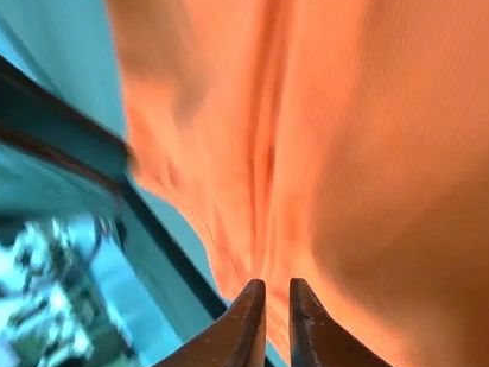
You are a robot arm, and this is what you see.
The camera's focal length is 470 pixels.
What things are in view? Orange cloth, teal surface, dark bar, dark gripper tips, blurry pale patterned area
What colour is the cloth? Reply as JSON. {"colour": "orange"}
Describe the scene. A large, softly folded orange cloth fills much of the blurry close-up, with two dark gripper tips at the bottom edge. Behind it on the left are a teal surface, a dark bar and a pale blue and white patterned area.
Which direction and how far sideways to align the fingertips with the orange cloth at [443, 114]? 35 millimeters right
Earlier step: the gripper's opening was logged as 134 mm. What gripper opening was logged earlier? The logged gripper opening was 134 mm.
